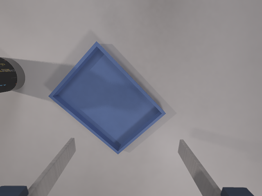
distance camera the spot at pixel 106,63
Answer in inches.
7.7in

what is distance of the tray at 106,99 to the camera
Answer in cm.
21.2cm

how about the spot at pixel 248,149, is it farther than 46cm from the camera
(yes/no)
no

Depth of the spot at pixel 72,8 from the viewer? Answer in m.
0.177m

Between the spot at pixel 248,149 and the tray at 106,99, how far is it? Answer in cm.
33.1cm

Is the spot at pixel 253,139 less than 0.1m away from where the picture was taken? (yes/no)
no

